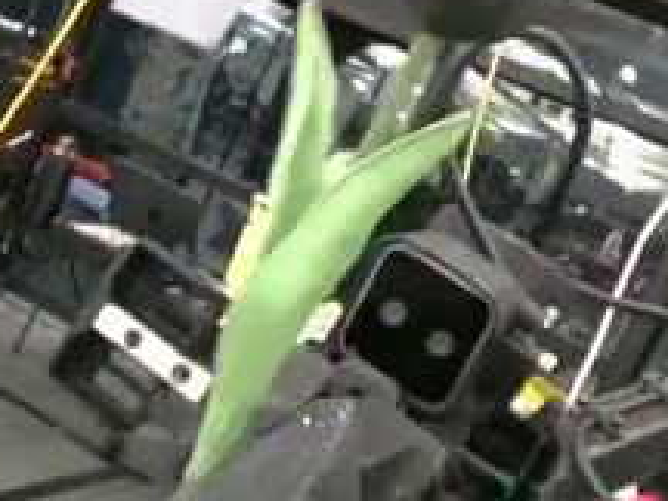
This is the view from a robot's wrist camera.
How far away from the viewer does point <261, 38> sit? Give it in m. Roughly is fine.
3.8

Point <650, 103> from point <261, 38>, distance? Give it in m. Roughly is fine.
1.4

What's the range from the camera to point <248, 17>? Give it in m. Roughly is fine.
3.8

